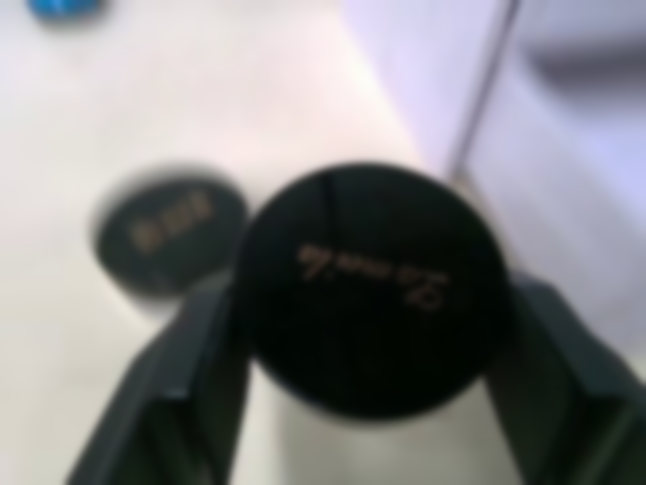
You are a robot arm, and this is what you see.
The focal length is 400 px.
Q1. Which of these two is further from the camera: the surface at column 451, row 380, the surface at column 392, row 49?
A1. the surface at column 392, row 49

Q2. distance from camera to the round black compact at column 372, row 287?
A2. 2.9 inches

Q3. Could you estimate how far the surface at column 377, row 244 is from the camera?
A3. 3.0 inches

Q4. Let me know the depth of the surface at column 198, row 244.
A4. 5.1 inches

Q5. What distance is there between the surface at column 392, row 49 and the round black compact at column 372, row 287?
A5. 6.9 inches

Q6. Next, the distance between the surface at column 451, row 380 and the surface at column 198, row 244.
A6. 3.6 inches

